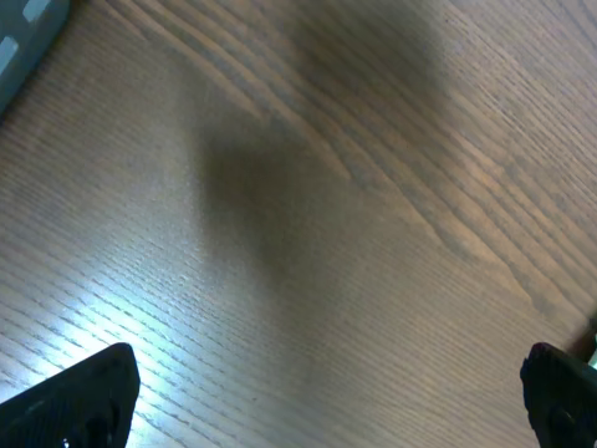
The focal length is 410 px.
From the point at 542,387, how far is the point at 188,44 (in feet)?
0.742

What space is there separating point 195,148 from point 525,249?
22.9 cm

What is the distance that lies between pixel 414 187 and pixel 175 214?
0.145 meters

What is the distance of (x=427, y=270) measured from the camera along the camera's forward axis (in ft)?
0.844

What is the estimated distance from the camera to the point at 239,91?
23.2 centimetres

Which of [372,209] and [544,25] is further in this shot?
[544,25]

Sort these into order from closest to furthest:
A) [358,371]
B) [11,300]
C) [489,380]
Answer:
[11,300] < [358,371] < [489,380]

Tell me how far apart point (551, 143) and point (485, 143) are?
56 mm

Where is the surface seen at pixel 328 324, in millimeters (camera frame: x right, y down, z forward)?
(19, 60, 243)

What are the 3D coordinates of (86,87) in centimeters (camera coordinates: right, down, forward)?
(-10.9, -7.0, 21.5)

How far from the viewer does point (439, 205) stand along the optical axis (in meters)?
0.259

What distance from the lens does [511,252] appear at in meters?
0.271

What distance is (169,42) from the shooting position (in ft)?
0.734

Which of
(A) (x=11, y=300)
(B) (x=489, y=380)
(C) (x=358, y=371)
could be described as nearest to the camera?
(A) (x=11, y=300)

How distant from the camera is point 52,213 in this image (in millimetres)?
212

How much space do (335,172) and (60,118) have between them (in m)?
0.148

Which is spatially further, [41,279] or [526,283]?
[526,283]

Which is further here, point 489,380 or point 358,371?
point 489,380

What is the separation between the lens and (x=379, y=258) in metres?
0.250

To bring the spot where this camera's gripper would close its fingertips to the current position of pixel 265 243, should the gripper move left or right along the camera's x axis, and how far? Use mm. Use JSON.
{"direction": "left", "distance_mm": 24}

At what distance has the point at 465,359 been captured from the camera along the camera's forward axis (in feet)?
0.865

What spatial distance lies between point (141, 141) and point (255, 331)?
12.2 centimetres

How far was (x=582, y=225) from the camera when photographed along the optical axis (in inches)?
11.19

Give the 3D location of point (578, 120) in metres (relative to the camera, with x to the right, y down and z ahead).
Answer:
(0.208, -0.077, 0.283)

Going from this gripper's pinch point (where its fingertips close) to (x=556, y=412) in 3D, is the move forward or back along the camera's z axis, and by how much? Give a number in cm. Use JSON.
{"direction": "back", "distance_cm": 1.9}

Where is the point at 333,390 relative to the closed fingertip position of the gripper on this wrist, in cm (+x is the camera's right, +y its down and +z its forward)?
(1.6, 6.7, 14.9)

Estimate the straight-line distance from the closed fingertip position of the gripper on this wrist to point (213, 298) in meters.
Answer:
0.144
